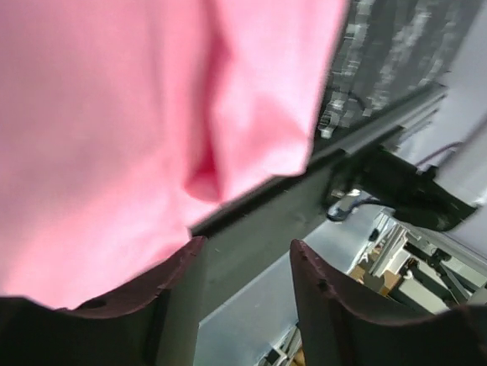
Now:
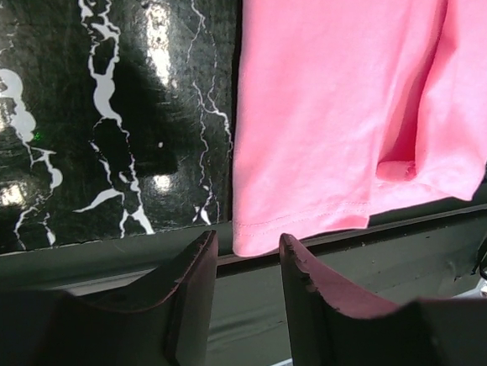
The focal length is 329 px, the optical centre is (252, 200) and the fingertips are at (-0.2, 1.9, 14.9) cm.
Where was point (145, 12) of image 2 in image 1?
out of view
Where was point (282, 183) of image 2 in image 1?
[68, 251]
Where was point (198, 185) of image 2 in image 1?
out of view
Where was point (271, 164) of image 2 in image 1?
[38, 237]
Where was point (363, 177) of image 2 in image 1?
[170, 207]
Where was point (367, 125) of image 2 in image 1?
[153, 158]
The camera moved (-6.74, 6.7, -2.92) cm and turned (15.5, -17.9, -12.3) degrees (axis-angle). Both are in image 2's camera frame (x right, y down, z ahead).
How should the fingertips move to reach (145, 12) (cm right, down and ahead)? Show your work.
Same point in image 1: out of view, so can't triangulate
Depth: about 13.4 cm
Right of the camera = (x - centre x) * depth / focal length = (145 - 252) * 13.4 / 329 = -4.4 cm
Down from the camera = (y - centre y) * depth / focal length = (12 - 200) * 13.4 / 329 = -7.7 cm
From the fingertips = (right, down, depth) - fingertips = (-4.4, -7.7, 13.4) - (-0.2, 1.9, 14.9) = (-4.2, -9.6, -1.5) cm
Would the fingertips close on that exact spot? no
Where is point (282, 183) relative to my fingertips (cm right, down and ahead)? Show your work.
Same point in image 1: (68, 251)
Lens distortion: small
With the camera's turn undone = (68, 251) rotated by (-15.5, 17.9, 12.3) degrees = (164, 307)
Parallax in y = 307 - 183 = 124 px
Pixels from centre = 307 - 200 = 107 px
Depth = (focal length * move down - pixels from centre * move ahead) / parallax = (329 * 6.7 - 107 * (-2.92)) / 124 = (2204.3 - (-312.44)) / 124 = 2516.74 / 124 = 20.3 cm
Right of the camera = (x - centre x) * depth / focal length = (282 - 252) * 20.3 / 329 = 1.9 cm
Down from the camera = (y - centre y) * depth / focal length = (183 - 200) * 20.3 / 329 = -1.0 cm
From the fingertips = (right, down, depth) - fingertips = (1.9, -1.0, 20.3) - (-0.2, 1.9, 14.9) = (2.1, -2.9, 5.4) cm
Would the fingertips close on that exact spot? no
